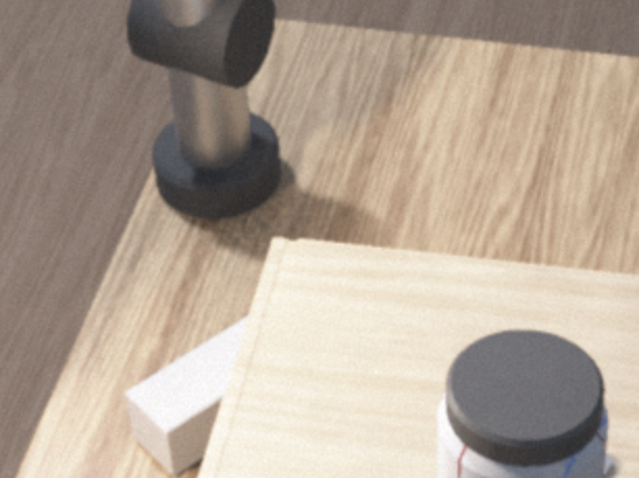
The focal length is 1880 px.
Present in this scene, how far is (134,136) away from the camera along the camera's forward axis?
9.578 feet

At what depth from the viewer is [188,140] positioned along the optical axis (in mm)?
1381

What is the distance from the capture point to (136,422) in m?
1.236

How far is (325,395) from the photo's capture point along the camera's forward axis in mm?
889

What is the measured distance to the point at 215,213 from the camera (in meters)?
1.396

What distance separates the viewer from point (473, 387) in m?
0.691

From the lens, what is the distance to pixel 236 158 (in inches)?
54.87

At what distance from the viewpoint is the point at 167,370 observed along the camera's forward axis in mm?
1235

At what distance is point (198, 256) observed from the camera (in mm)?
1378
